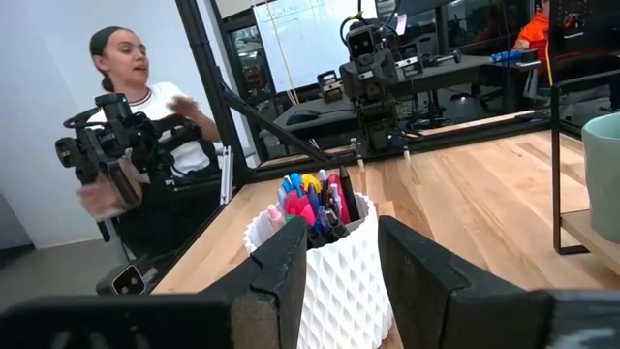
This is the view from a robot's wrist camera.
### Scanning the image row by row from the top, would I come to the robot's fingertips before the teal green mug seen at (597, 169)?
no

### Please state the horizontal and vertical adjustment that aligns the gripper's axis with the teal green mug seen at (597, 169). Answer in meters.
right: 0.224 m; down: 0.031 m

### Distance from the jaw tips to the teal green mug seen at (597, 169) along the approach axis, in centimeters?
15.1 cm

